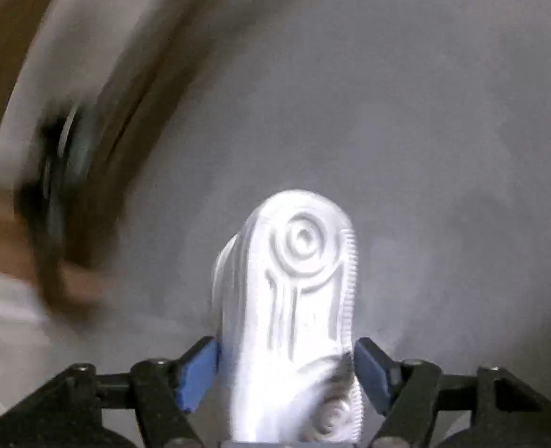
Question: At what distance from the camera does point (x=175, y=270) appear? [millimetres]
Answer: I'd estimate 394mm.

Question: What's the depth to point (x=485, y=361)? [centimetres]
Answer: Looks like 14.2cm.

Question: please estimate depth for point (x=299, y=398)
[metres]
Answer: Close to 0.122m.

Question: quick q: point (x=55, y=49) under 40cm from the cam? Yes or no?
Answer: No.

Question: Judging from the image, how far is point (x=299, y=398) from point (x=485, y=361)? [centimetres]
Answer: About 9.6cm apart.

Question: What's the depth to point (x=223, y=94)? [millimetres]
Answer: Looks like 410mm.

